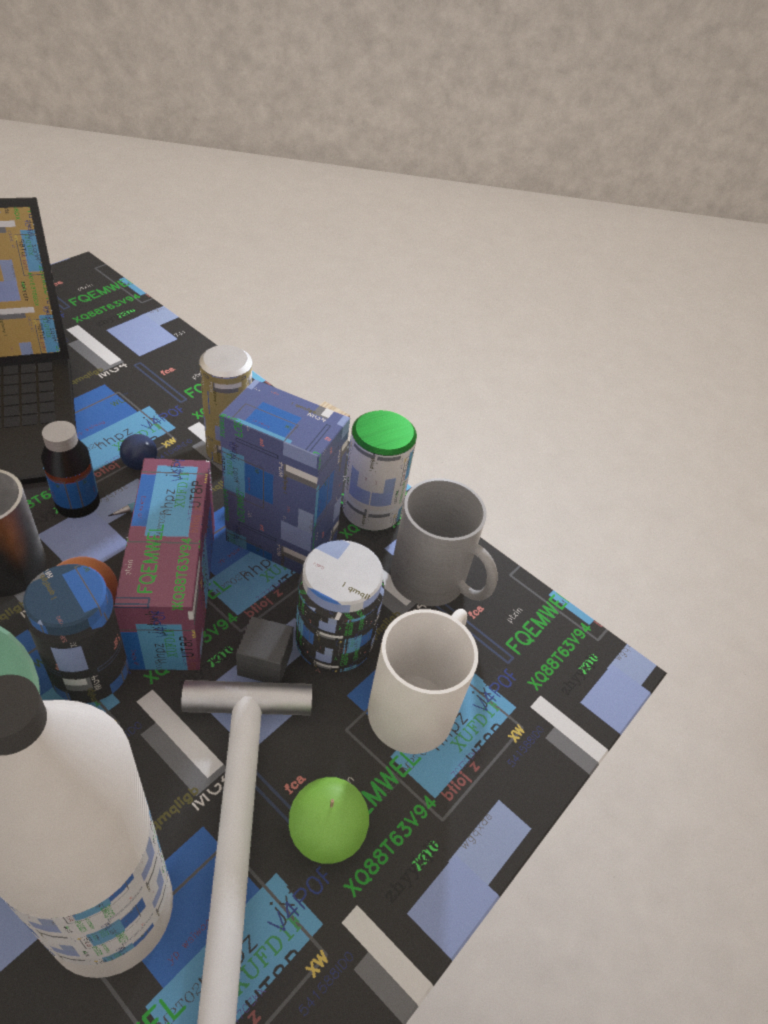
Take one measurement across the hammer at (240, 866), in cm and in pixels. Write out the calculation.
Actual span ≈ 23.8 cm
Edges: (236, 1011), (247, 682)
Span in pixels = √((247 − 236)² + (1011 − 682)²) = 329 px
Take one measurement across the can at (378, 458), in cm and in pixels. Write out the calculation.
Actual span ≈ 13.1 cm
Edges: (364, 529), (388, 411)
Span in pixels = √((388 − 364)² + (529 − 411)²) = 120 px
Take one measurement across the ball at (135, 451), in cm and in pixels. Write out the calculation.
Actual span ≈ 3.8 cm
Edges: (123, 462), (151, 439)
Span in pixels = √((151 − 123)² + (462 − 439)²) = 36 px
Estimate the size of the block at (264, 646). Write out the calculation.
Actual span ≈ 5.5 cm
Edges: (257, 680), (271, 621)
Span in pixels = √((271 − 257)² + (680 − 621)²) = 61 px
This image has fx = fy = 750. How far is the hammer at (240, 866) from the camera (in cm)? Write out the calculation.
Depth = focal length × actual span / span in pixels = 750 × 23.8 / 329 = 54.3 cm
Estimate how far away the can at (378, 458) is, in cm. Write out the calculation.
Depth = focal length × actual span / span in pixels = 750 × 13.1 / 120 = 81.9 cm
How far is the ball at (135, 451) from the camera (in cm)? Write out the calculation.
Depth = focal length × actual span / span in pixels = 750 × 3.8 / 36 = 79.2 cm
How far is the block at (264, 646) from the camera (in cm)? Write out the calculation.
Depth = focal length × actual span / span in pixels = 750 × 5.5 / 61 = 67.6 cm
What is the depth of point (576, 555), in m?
1.812
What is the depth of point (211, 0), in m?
2.668
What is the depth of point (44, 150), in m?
2.861
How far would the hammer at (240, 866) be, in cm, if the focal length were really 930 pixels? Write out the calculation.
Depth = focal length × actual span / span in pixels = 930 × 23.8 / 329 = 67.3 cm
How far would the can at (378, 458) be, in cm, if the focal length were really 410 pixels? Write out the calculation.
Depth = focal length × actual span / span in pixels = 410 × 13.1 / 120 = 44.8 cm
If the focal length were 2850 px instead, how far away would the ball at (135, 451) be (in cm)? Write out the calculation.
Depth = focal length × actual span / span in pixels = 2850 × 3.8 / 36 = 300.8 cm
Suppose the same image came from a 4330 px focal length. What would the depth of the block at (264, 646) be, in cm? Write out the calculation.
Depth = focal length × actual span / span in pixels = 4330 × 5.5 / 61 = 390.4 cm
